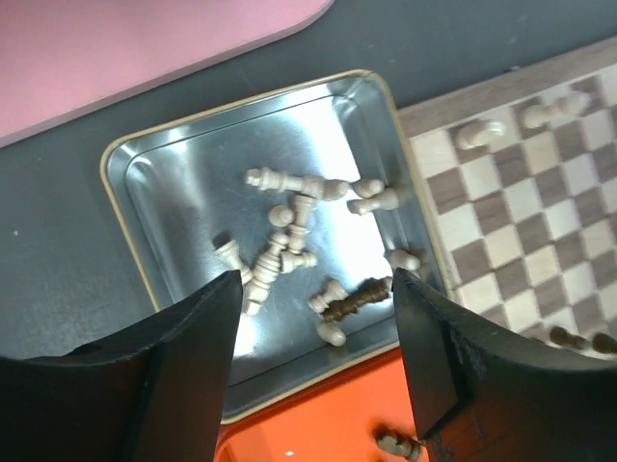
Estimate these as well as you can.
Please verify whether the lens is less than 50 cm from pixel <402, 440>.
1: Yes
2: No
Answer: 1
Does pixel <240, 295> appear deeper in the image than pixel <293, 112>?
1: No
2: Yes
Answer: 1
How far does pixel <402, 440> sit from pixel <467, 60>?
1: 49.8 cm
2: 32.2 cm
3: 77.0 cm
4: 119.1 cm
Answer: 2
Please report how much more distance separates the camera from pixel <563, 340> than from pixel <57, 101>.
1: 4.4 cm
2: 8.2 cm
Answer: 2
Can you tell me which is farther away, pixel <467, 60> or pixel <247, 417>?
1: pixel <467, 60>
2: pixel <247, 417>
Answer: 1
